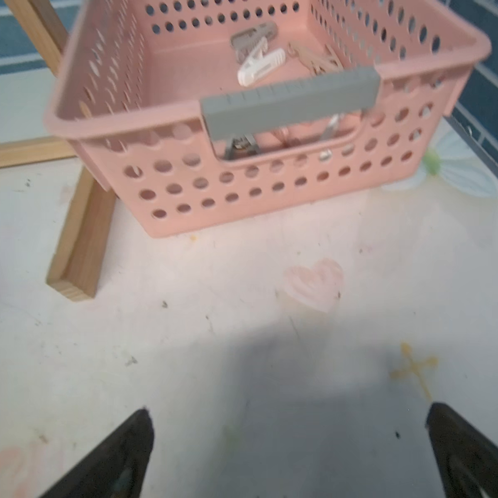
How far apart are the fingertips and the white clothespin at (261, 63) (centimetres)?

Close to 30.1 cm.

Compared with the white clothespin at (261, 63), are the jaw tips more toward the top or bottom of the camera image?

The jaw tips are nearer the bottom of the camera image than the white clothespin at (261, 63).

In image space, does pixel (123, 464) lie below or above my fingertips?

In the photo, pixel (123, 464) is below the fingertips.

